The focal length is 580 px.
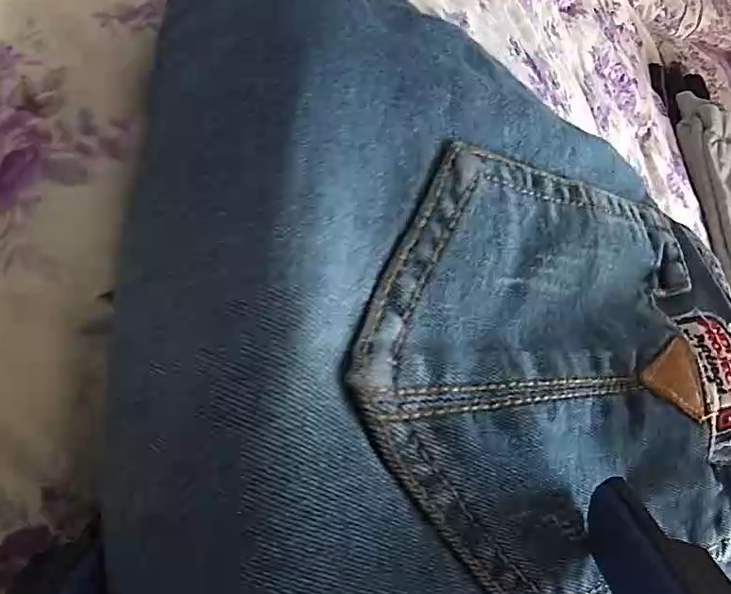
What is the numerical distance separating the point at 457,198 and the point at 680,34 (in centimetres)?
74.8

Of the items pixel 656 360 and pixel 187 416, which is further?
pixel 656 360

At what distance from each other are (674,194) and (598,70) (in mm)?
137

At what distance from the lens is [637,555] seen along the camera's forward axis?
8.5 cm

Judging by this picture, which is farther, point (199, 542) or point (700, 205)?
point (700, 205)

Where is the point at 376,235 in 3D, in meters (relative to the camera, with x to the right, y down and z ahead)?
(0.002, -0.011, 0.100)

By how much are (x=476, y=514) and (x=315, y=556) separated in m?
0.031

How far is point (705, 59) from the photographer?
690 millimetres

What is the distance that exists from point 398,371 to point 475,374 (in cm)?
1.8

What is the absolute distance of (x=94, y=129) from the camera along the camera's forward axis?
0.370ft

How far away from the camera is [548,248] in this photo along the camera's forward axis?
0.412 feet

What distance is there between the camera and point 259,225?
9.0cm

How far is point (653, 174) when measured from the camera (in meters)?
0.435

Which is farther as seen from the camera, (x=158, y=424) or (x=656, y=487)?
(x=656, y=487)

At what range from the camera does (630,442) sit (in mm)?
124

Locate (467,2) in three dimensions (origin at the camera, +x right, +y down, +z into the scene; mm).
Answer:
(49, -146, 259)

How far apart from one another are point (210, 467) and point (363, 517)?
24 mm

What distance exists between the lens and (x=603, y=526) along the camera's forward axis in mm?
99

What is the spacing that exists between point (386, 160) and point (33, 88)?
77mm

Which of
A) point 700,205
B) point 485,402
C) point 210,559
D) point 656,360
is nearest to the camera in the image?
point 210,559

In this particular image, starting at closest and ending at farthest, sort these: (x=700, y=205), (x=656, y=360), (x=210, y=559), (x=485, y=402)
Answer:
1. (x=210, y=559)
2. (x=485, y=402)
3. (x=656, y=360)
4. (x=700, y=205)

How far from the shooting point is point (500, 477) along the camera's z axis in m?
0.099

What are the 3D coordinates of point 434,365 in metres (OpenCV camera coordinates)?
(0.012, 0.012, 0.099)
